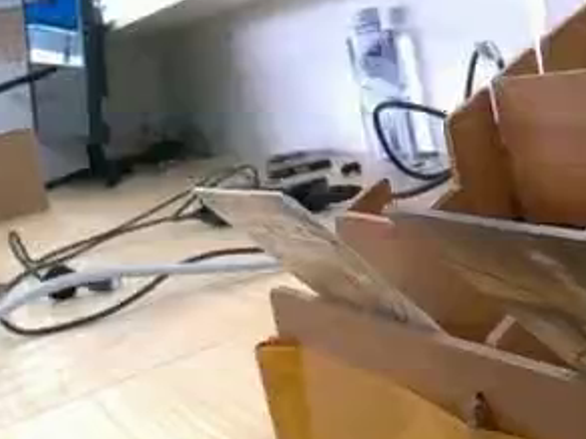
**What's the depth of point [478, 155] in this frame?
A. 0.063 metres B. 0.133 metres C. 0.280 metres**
C. 0.280 metres

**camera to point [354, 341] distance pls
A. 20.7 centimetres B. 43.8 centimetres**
A. 20.7 centimetres

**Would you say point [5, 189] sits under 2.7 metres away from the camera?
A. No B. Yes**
B. Yes

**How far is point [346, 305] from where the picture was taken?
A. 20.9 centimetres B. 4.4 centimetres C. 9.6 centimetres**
A. 20.9 centimetres

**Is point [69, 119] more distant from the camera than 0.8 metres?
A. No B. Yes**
B. Yes

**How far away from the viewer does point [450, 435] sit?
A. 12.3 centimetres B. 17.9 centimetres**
B. 17.9 centimetres

